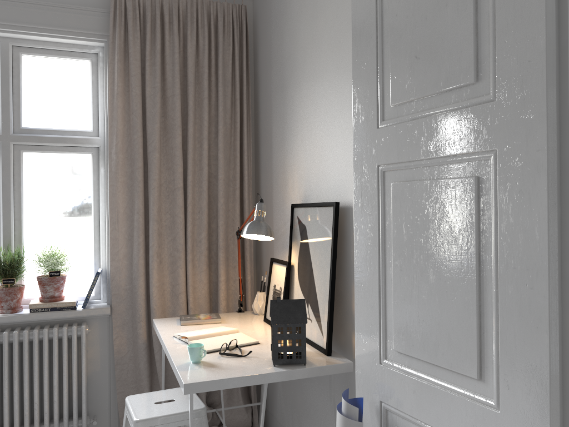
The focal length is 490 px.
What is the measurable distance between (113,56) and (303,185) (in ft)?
4.45

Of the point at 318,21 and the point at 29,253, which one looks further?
the point at 29,253

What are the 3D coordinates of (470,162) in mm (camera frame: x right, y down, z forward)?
(458, -122, 1210)

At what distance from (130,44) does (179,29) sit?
314 millimetres

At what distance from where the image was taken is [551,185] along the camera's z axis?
104 centimetres

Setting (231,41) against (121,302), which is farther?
(231,41)

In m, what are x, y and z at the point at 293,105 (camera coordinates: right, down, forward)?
(0.05, -0.54, 2.53)

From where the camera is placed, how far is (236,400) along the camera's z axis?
2896 mm

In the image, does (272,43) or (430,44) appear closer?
(430,44)

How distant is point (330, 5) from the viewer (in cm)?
211

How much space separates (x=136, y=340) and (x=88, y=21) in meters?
1.84

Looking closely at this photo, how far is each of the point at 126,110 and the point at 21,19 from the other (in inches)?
28.5

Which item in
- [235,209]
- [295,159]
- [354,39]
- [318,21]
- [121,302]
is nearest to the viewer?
[354,39]

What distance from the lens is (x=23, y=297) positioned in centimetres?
281

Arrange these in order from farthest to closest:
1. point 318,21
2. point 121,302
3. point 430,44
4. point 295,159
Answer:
point 121,302 > point 295,159 > point 318,21 > point 430,44

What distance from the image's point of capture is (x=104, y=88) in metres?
2.93

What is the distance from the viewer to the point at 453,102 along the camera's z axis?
126cm

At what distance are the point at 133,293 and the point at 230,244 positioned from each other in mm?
627

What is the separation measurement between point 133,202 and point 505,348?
2202 mm

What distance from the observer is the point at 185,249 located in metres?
2.90

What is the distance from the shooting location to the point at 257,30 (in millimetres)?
3103

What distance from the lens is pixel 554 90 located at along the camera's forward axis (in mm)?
1042

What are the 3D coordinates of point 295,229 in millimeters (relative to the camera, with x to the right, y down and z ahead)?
(55, 87, 2379)
